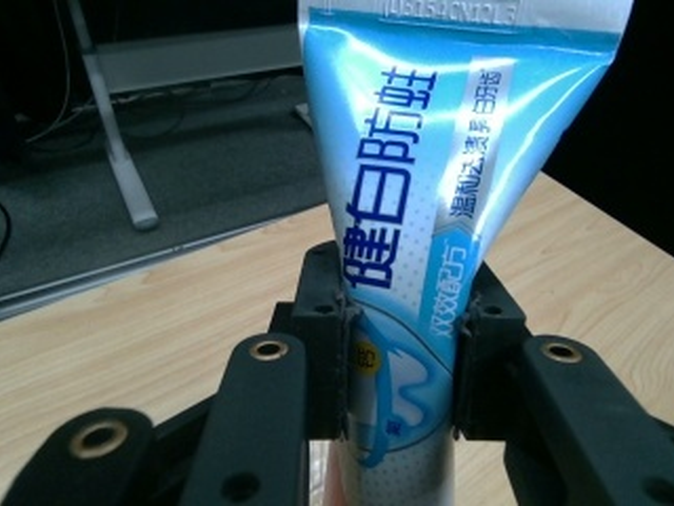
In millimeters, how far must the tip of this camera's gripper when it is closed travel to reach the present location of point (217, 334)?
280

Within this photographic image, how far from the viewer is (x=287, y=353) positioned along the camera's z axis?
7.2 centimetres

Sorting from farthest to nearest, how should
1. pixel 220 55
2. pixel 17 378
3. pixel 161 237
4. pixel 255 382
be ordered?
pixel 220 55 → pixel 161 237 → pixel 17 378 → pixel 255 382

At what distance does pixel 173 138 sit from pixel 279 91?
546mm

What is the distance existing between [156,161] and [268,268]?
4.241 ft

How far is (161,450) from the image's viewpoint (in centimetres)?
6.3

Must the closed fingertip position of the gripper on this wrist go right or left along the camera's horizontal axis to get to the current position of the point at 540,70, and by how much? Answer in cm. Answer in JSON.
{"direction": "right", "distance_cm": 2.2}

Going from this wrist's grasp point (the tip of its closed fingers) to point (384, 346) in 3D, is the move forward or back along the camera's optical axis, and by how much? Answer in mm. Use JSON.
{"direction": "back", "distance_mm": 30}

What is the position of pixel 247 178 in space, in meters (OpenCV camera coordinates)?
(-0.296, -0.248, 1.527)

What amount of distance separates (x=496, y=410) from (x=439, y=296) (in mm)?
23

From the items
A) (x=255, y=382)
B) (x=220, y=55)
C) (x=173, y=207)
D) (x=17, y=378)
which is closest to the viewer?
(x=255, y=382)

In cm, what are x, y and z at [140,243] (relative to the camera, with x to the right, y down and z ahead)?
(-55.0, -2.6, 128.4)

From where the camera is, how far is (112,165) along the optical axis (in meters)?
1.471

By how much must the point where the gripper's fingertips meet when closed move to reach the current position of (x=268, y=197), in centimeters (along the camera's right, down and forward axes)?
(-22.9, -18.6, 135.6)

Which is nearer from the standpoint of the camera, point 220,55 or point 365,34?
point 365,34

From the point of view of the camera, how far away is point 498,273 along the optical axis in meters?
0.436

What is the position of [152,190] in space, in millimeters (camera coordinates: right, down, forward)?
(-577, -195, 1442)

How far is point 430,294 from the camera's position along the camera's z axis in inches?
3.18

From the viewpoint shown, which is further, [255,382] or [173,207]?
[173,207]

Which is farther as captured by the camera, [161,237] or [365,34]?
[161,237]

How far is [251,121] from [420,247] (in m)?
1.806

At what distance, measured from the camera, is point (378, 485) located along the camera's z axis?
0.088 metres

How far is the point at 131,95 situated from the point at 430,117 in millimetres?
1990

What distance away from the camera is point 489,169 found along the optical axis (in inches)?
3.01

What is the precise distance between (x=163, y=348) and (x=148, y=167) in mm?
1312

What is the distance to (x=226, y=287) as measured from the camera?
1.312 feet

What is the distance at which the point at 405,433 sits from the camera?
0.280 feet
